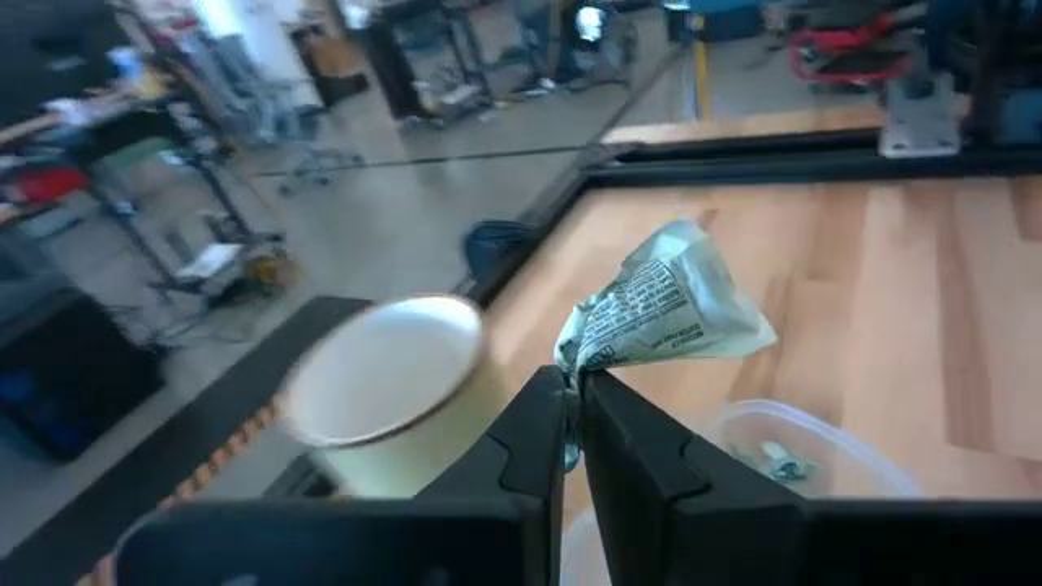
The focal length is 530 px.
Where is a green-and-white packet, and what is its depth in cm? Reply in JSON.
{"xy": [671, 311], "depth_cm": 9.6}
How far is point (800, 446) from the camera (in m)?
0.272
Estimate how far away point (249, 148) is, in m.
4.136
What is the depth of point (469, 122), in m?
4.055
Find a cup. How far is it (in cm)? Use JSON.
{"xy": [393, 389], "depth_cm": 21.8}
